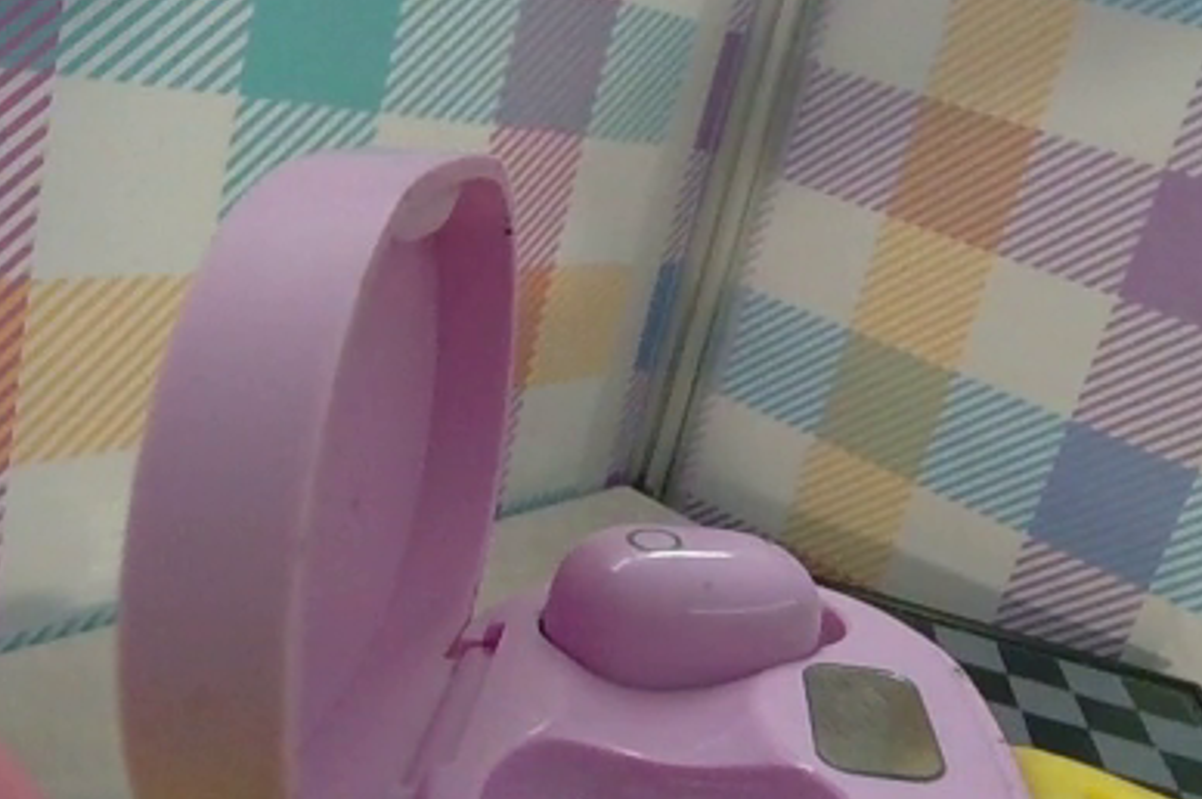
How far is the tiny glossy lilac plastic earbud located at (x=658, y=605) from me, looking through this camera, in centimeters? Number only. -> 8.5
